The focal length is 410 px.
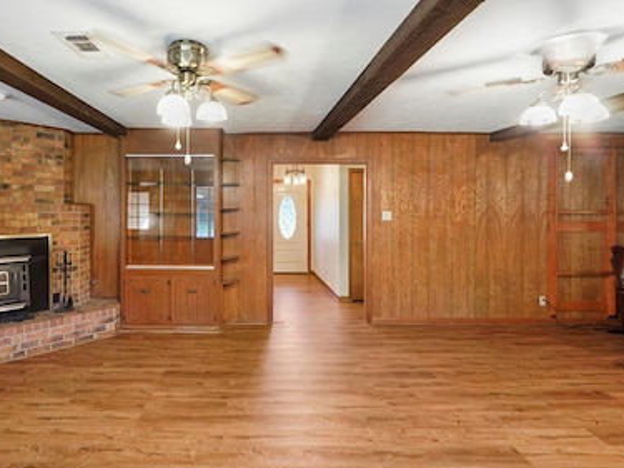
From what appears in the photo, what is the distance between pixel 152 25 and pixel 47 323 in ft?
10.4

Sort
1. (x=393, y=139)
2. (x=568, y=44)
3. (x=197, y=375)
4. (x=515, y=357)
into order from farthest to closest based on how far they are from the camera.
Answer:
(x=393, y=139)
(x=515, y=357)
(x=197, y=375)
(x=568, y=44)

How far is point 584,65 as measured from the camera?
260 cm

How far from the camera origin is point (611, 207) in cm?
553

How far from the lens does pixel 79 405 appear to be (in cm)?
271

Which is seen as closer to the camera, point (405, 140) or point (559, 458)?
point (559, 458)

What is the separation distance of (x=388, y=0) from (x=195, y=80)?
3.60 ft

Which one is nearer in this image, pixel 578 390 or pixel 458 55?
pixel 458 55

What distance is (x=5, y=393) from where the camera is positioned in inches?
110

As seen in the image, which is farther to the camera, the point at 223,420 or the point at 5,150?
the point at 5,150

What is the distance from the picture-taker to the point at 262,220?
16.3ft

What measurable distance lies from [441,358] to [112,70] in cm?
370

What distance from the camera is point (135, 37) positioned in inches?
79.1

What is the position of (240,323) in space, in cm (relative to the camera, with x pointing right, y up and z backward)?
(-92, -109, -493)

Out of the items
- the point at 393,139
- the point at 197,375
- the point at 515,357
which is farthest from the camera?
the point at 393,139

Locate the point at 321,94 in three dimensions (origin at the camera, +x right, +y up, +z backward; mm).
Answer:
(47, 1123, -3263)

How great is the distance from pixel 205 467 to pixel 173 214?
3.11 metres

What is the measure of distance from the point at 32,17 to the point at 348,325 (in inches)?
172

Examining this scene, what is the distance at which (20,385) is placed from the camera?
9.61 feet

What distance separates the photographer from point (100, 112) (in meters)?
3.54

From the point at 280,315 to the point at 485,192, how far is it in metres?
2.99

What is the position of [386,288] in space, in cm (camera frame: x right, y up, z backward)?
(86, -66, -523)

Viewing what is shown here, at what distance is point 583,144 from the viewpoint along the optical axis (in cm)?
544
